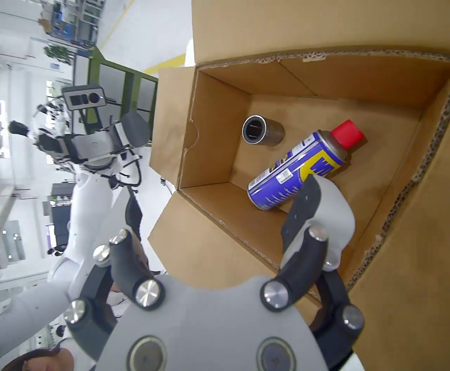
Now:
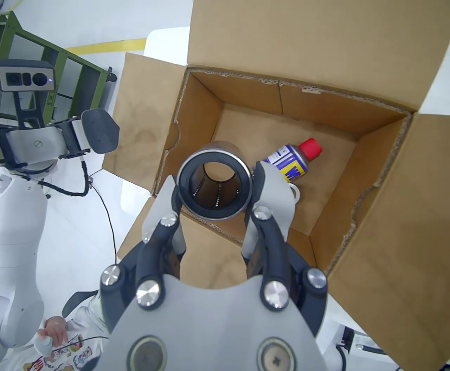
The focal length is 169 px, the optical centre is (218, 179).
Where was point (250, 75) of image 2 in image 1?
[248, 59]
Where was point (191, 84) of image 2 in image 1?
[202, 82]
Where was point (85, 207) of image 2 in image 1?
[162, 201]
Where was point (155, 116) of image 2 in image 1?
[176, 118]
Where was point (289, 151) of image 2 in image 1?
[314, 140]
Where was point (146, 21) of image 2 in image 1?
hidden
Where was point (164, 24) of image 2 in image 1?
hidden
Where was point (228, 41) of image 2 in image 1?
[223, 30]
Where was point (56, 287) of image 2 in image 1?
hidden
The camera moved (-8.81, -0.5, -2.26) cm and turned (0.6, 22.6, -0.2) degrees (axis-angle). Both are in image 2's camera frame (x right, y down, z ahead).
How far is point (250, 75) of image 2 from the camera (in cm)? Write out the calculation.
Same point in image 1: (248, 59)
Lens distortion: too large to triangulate
Depth by eye ≈ 22.9 cm
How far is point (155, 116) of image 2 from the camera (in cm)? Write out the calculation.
Same point in image 1: (176, 118)
Lens distortion: small
Corrected for the turn = (176, 118) rotated by (-0.6, -22.6, 0.2) degrees = (93, 107)
Parallax in x = 93 - 155 = -62 px
Pixels from centre = 93 - 218 = -125 px
Depth = (focal length · move right - pixels from centre · move ahead) / parallax = (169 · (-8.81) - (-125) · (-2.26)) / (-62) = (-1488.89 - 282.5) / (-62) = -1771.39 / (-62) = 28.6 cm
